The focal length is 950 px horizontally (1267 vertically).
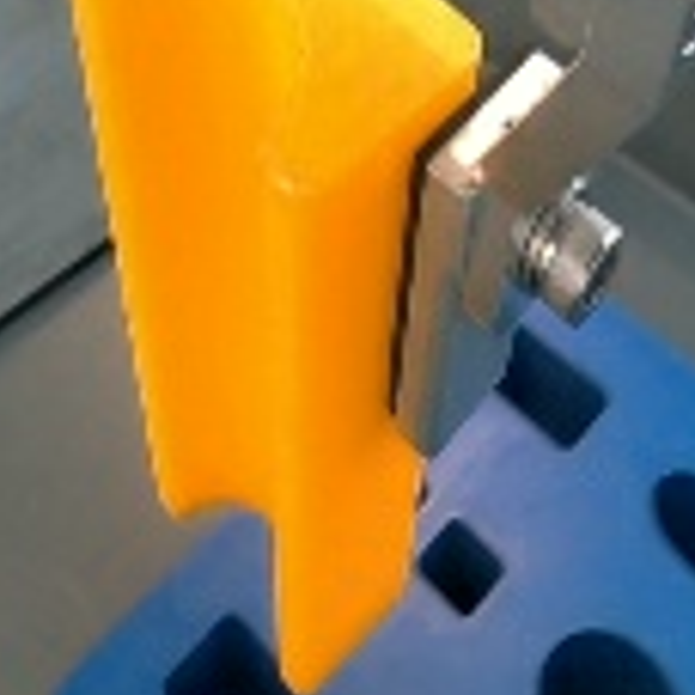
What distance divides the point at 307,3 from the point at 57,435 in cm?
31.0

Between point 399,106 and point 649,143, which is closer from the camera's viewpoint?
point 399,106

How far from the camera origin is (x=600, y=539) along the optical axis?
1.044 feet

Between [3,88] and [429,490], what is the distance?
252 mm

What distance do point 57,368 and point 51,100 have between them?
0.100 metres

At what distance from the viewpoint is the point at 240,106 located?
13.5 centimetres

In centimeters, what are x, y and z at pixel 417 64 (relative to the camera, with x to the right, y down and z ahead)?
(0.8, -2.4, 11.2)

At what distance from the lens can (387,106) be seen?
0.111 metres

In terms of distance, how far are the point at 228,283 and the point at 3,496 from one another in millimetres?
264

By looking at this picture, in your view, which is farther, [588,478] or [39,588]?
[39,588]

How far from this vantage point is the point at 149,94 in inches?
5.31

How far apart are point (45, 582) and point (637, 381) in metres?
0.230

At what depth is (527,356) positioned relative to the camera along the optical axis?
37.3 centimetres

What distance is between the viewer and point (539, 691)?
0.973ft

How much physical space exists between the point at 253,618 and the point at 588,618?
105 millimetres

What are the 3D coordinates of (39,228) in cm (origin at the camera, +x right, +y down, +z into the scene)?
(-14.4, -4.2, 43.8)

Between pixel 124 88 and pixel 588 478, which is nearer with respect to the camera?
pixel 124 88

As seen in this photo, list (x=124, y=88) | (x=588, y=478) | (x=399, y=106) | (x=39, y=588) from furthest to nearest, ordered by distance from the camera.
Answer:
(x=39, y=588), (x=588, y=478), (x=124, y=88), (x=399, y=106)

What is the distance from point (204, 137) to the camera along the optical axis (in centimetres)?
13.9

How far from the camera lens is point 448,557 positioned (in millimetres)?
327

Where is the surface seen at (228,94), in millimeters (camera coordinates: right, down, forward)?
(-17, -26, 134)

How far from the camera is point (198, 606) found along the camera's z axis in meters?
0.301

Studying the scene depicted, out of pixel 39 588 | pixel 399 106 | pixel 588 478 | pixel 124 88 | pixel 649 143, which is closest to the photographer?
pixel 399 106
